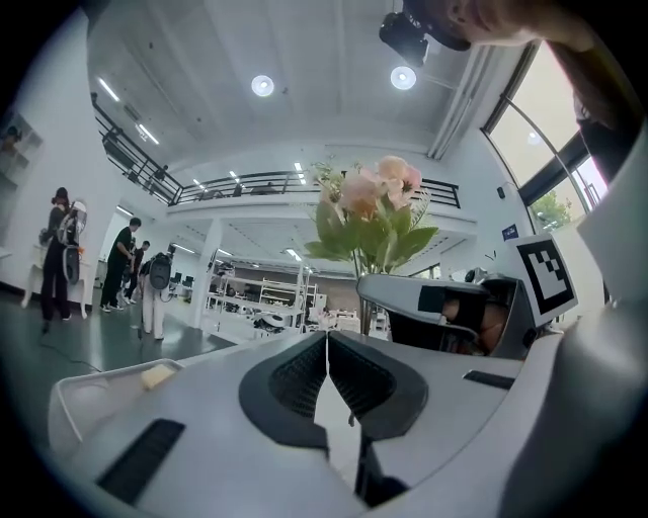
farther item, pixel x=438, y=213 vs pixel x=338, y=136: pixel x=338, y=136
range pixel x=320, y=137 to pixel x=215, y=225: 3.28 meters
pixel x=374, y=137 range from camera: 3.06 meters
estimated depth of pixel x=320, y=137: 3.31 meters
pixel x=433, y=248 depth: 3.43 meters
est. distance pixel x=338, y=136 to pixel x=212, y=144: 4.27 meters
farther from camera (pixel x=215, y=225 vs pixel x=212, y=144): pixel x=212, y=144
